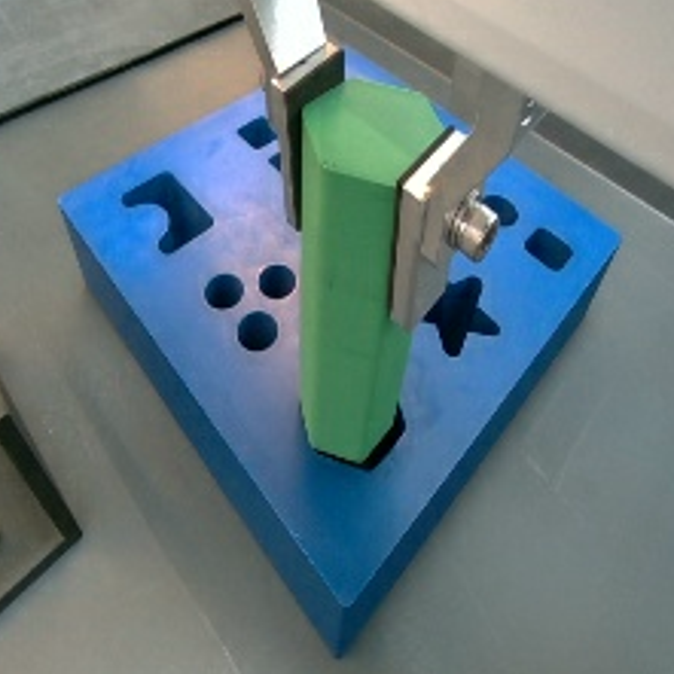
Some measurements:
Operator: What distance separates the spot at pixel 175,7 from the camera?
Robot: 0.459 m
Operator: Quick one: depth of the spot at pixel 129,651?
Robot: 0.198 m
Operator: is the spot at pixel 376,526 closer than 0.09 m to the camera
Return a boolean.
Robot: false
